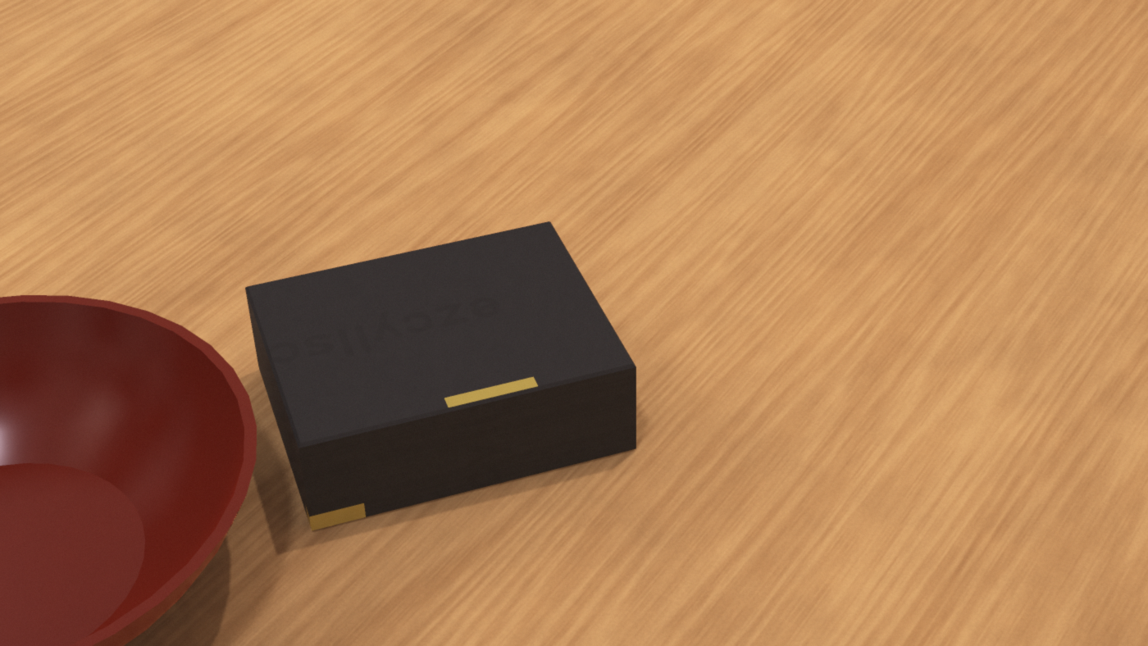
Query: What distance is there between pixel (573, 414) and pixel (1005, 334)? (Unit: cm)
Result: About 13.6 cm
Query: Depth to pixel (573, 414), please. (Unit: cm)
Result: About 45.4 cm
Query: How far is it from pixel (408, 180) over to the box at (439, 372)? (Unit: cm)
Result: About 13.9 cm
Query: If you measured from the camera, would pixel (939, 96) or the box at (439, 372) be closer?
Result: The box at (439, 372)
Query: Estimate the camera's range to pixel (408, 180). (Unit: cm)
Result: About 57.5 cm
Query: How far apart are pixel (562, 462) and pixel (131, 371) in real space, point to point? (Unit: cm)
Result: About 11.7 cm
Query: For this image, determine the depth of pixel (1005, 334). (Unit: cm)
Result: About 50.6 cm
